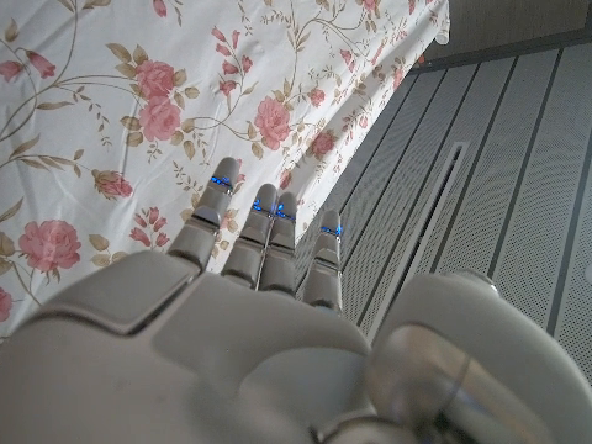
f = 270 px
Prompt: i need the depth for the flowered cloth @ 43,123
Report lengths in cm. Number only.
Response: 31.6

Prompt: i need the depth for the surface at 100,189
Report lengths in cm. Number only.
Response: 36.4

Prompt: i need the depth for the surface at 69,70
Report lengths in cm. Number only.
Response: 32.4

